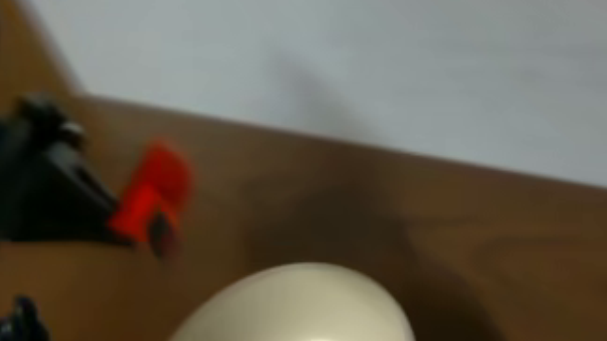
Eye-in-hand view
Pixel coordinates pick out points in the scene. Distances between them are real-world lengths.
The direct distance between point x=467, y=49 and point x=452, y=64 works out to 2.5 cm.
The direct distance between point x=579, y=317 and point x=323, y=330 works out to 19.0 cm.
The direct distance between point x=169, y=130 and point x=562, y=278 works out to 58.8 cm.
